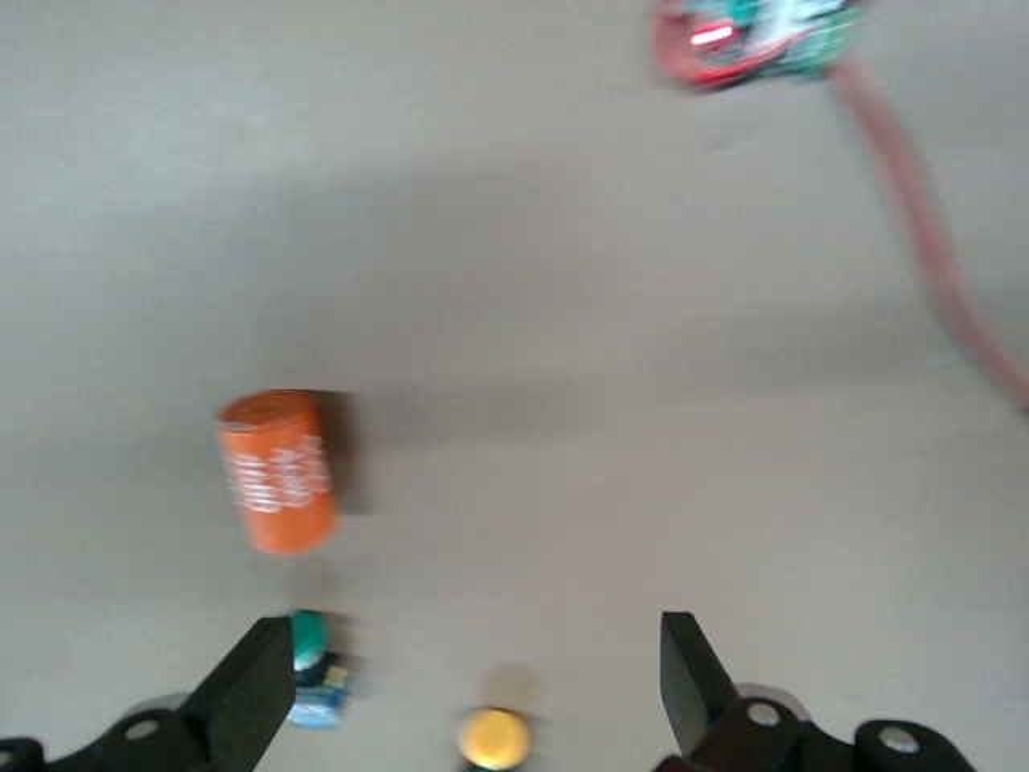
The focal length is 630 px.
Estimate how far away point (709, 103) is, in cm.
26.0
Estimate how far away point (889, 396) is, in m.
0.30
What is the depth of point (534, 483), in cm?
34.8
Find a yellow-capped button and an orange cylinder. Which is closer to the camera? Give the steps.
Yellow-capped button: at (494, 735), depth: about 41.3 cm
Orange cylinder: at (269, 433), depth: about 31.4 cm
Depths: 31.4 < 41.3
Closer: orange cylinder
